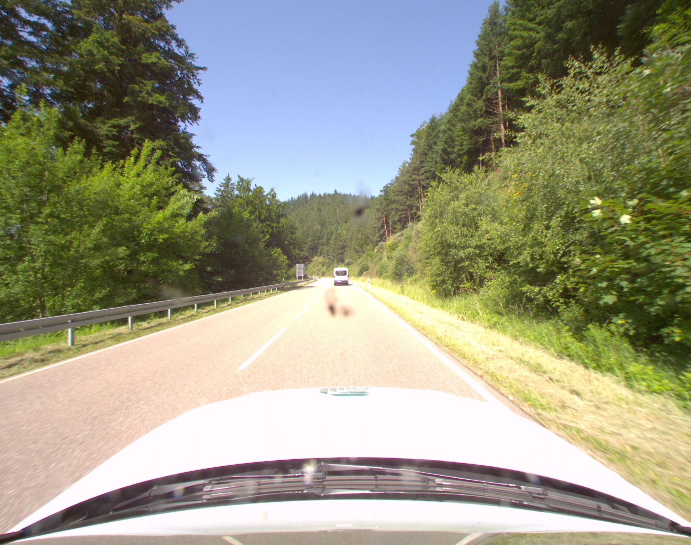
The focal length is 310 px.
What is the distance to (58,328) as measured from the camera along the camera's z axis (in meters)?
6.42

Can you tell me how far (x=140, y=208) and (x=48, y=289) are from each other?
6014 millimetres

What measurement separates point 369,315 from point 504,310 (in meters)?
4.37

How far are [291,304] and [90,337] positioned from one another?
9316 mm

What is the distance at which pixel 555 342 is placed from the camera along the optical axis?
20.3 feet

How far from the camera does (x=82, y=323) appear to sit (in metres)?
7.02

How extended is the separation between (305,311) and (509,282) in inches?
303

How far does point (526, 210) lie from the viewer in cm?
818

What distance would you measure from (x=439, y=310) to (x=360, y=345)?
6816 mm

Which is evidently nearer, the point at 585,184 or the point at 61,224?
the point at 585,184

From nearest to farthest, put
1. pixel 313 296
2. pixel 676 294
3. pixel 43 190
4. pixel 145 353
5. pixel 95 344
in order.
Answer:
pixel 676 294
pixel 145 353
pixel 95 344
pixel 43 190
pixel 313 296

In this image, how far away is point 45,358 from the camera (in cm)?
573

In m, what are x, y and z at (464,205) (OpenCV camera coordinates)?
(5.42, -2.99, 13.97)

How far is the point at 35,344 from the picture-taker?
7.59 metres

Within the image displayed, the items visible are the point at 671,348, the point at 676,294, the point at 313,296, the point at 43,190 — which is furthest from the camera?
the point at 313,296

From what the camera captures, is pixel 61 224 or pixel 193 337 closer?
pixel 193 337

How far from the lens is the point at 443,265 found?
14.2m

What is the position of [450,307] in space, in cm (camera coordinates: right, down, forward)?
(418, 139, 1228)

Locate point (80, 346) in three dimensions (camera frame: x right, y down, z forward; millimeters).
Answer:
(-5960, 1656, 6779)

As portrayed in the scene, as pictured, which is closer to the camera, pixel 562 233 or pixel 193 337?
pixel 562 233

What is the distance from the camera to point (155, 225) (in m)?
14.3

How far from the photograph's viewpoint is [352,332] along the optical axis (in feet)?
26.2

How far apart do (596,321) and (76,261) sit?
644 inches
